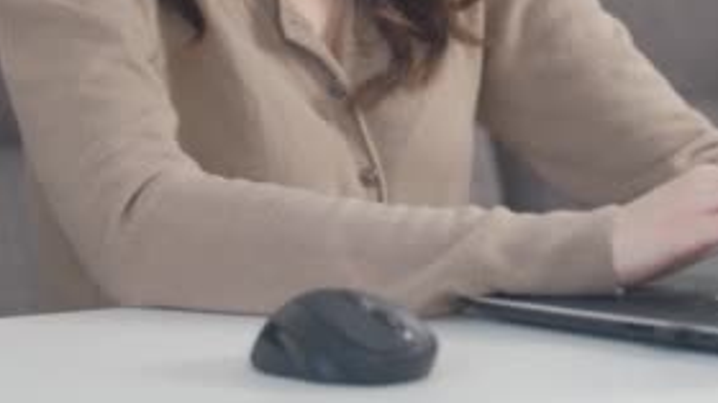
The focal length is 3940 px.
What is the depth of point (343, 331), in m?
2.00
